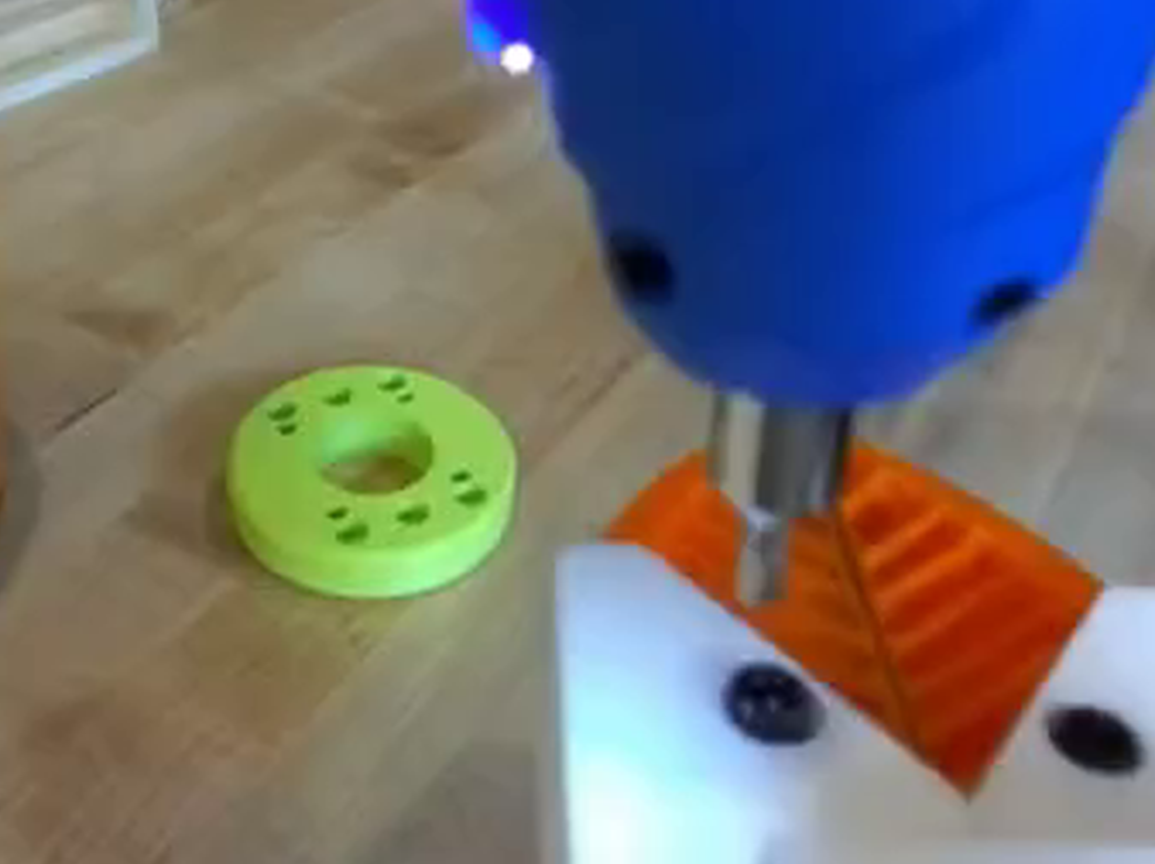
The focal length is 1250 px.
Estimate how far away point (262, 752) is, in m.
0.320
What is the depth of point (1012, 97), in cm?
7.6
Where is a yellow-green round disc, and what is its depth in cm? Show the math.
Position in the image: (375, 457)
Edges: (227, 481), (515, 481)
Apparent span = 515 - 227 = 288 px
Actual span ≈ 8.6 cm
Distance from the camera = focal length × actual span / apparent span = 1250 × 8.6 / 288 = 37.3 cm
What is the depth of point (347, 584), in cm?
35.3
